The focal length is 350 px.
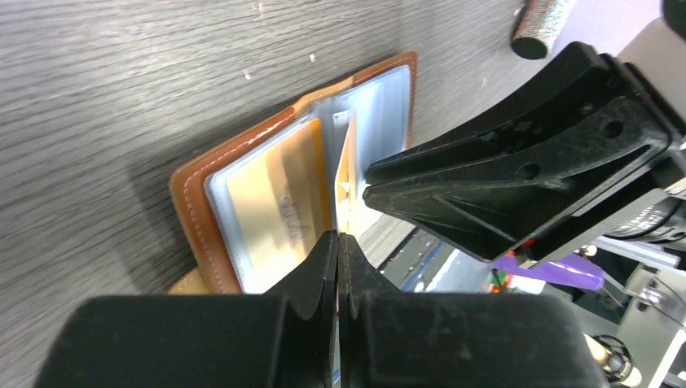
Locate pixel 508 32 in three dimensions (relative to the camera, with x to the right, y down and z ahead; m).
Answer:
(0.168, -0.163, 0.353)

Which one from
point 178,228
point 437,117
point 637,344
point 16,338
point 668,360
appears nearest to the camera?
point 16,338

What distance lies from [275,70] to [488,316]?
125mm

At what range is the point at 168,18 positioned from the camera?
0.324ft

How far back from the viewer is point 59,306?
100mm

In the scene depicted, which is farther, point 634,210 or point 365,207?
point 365,207

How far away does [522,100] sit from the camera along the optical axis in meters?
0.172

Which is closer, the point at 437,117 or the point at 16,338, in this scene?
the point at 16,338

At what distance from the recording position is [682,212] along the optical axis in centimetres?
16.8

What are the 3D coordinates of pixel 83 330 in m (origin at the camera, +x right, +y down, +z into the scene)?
(-0.023, 0.012, 0.031)

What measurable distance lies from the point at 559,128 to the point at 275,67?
0.138 m

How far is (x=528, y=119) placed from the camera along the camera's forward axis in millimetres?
169

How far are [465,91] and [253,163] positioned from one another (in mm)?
243

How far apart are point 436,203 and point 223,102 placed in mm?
113

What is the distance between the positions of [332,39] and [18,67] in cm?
11.0

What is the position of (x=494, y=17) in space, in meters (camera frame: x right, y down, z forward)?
(0.134, -0.156, 0.309)

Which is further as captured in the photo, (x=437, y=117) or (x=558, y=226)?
(x=437, y=117)

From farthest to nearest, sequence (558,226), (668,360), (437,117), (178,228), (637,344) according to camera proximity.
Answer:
(637,344)
(668,360)
(437,117)
(558,226)
(178,228)

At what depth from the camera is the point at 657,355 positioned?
2.731ft

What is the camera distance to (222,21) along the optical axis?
0.368 ft

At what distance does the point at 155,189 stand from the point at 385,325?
0.104 metres

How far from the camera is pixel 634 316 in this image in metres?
0.910

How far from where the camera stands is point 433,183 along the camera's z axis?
0.171 m
